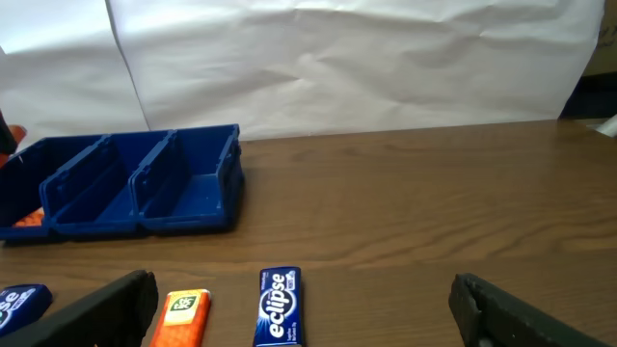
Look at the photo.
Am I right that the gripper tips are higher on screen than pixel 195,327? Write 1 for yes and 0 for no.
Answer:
1
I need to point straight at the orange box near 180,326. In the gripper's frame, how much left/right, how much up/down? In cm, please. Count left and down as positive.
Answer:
[10.6, 15.8]
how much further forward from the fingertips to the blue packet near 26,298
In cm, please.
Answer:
12.0
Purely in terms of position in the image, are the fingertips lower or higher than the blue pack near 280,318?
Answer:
higher
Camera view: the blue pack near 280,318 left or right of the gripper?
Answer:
left
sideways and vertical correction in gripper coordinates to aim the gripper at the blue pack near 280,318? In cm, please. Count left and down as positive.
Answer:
[2.4, 14.6]
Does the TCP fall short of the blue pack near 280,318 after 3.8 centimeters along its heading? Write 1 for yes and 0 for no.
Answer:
1
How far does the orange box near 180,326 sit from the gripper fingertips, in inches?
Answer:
8.4
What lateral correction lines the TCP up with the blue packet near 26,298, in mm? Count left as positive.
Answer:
256
